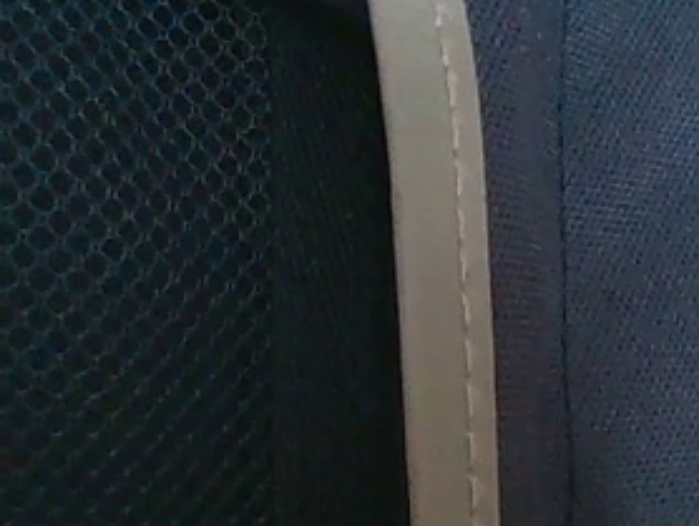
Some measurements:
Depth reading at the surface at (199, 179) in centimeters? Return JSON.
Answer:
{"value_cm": 9.6}
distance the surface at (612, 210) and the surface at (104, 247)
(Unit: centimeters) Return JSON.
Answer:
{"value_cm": 5.1}
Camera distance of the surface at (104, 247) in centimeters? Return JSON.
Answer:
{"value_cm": 9.3}
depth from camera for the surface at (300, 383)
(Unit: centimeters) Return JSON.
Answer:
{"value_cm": 9.6}
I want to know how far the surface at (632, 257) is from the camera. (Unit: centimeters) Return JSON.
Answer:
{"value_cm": 10.6}
